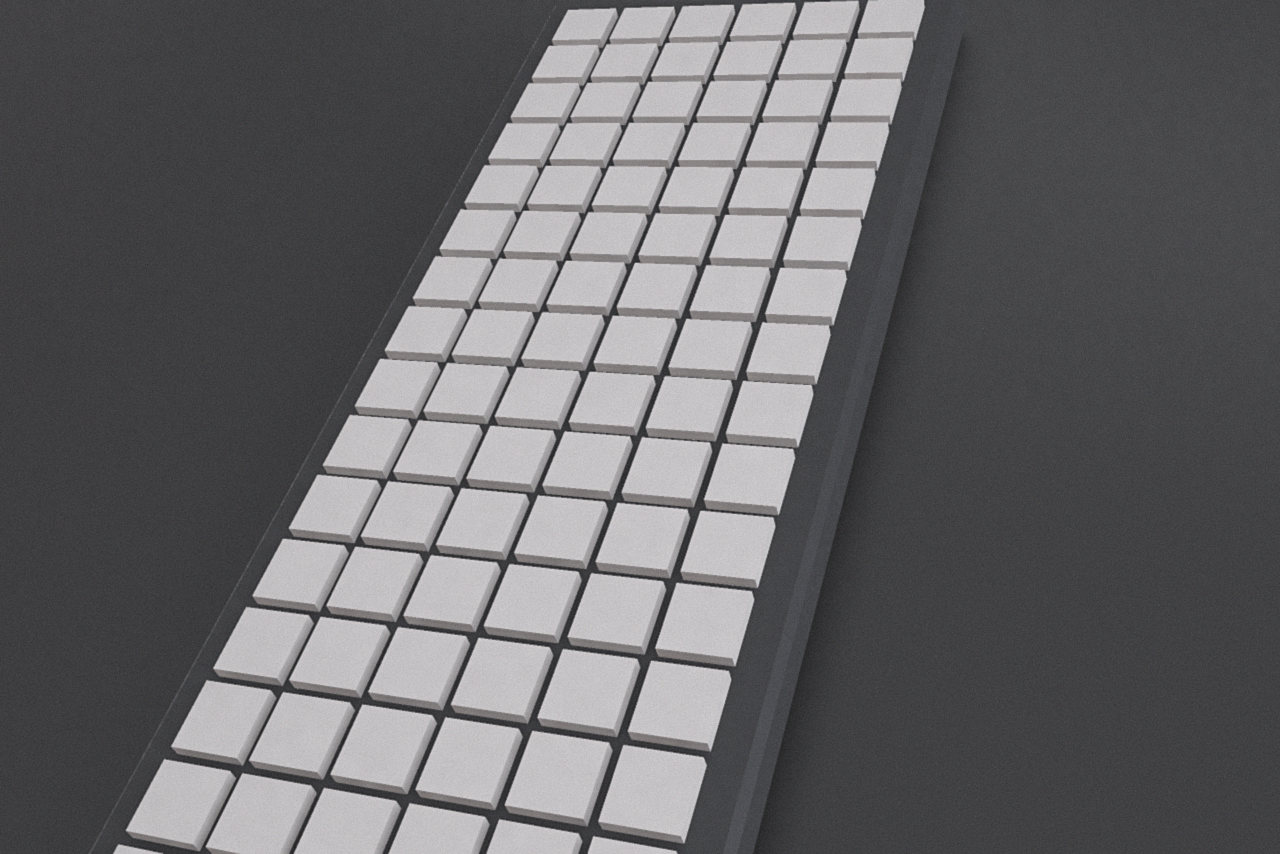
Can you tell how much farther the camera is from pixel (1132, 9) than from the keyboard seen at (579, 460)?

3.7 inches more distance.

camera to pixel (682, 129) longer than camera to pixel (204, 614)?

yes

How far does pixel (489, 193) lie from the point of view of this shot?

Maybe 16.1 inches.

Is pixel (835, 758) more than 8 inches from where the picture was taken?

yes

